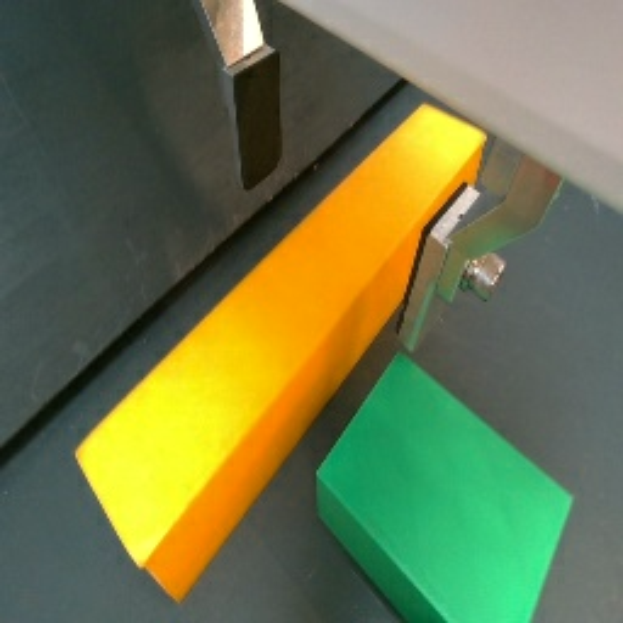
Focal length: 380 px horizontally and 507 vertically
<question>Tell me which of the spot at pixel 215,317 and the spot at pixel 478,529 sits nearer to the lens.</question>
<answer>The spot at pixel 478,529, I think.</answer>
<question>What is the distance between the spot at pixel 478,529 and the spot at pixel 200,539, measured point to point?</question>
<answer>Around 3.3 inches.</answer>
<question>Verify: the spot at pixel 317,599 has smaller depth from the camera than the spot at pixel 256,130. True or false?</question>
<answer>True</answer>
